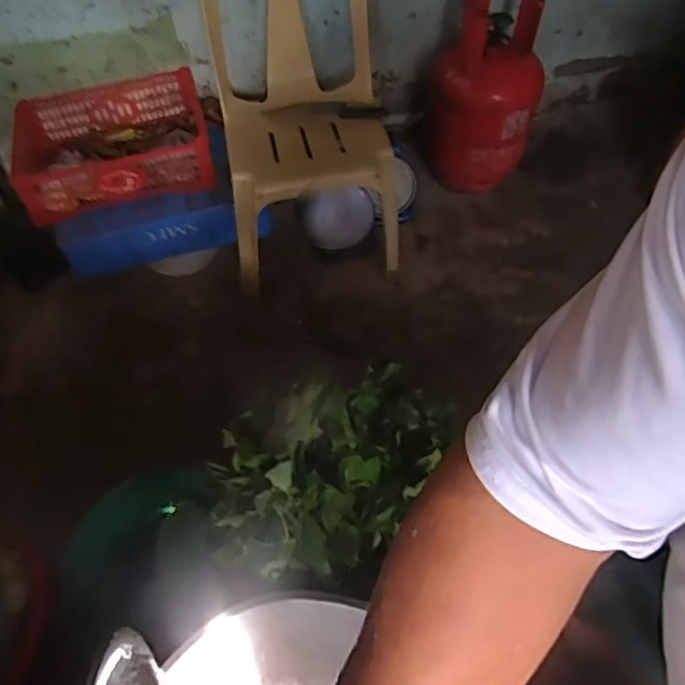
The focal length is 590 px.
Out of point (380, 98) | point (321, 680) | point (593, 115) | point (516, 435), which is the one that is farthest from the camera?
point (593, 115)

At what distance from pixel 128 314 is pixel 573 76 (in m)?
1.514

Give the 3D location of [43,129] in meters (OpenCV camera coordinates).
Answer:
(-0.788, -0.563, 1.431)

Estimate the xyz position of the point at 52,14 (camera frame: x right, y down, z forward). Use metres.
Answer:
(-0.674, -0.761, 1.219)

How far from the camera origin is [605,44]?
1.720 metres

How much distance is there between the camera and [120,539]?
1098mm

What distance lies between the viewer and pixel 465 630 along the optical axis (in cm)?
34.3

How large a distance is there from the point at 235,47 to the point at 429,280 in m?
0.798

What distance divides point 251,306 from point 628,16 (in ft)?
4.527

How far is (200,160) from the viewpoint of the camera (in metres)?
1.341

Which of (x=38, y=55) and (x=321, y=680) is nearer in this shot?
(x=321, y=680)

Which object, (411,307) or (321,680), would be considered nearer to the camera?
(321,680)

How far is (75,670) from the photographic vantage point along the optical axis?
0.976m

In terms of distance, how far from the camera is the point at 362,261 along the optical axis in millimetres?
1625

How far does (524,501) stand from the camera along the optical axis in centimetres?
32.7

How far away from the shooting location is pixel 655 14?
5.454 ft

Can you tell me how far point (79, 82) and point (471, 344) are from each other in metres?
1.182

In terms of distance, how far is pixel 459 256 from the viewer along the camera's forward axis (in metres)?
1.650

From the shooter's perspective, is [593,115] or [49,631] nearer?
[49,631]

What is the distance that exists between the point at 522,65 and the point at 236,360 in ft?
3.409

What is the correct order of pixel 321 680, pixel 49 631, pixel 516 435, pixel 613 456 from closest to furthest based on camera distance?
pixel 613 456 < pixel 516 435 < pixel 321 680 < pixel 49 631

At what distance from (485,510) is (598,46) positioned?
6.040ft

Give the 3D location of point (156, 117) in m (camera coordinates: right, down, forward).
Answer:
(-0.511, -0.619, 1.499)
